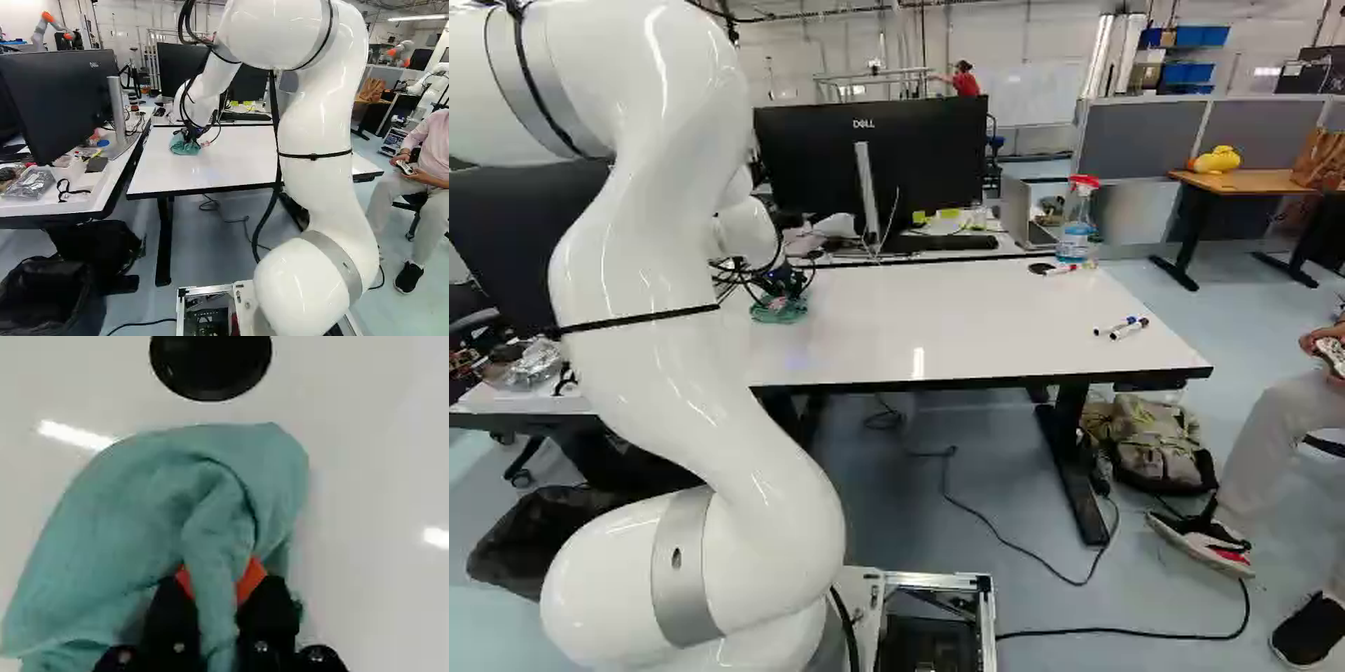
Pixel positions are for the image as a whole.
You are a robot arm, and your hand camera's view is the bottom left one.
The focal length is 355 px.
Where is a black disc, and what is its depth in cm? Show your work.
Position in the image: (212, 351)
Edges: (148, 351), (271, 351)
Apparent size = 271 - 148 = 123 px
Actual size: about 9.0 cm
Distance = focal length * actual size / apparent size = 355 * 9.0 / 123 = 26.0 cm
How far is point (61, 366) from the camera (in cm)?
25.7
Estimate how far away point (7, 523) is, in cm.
22.3
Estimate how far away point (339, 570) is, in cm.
21.3
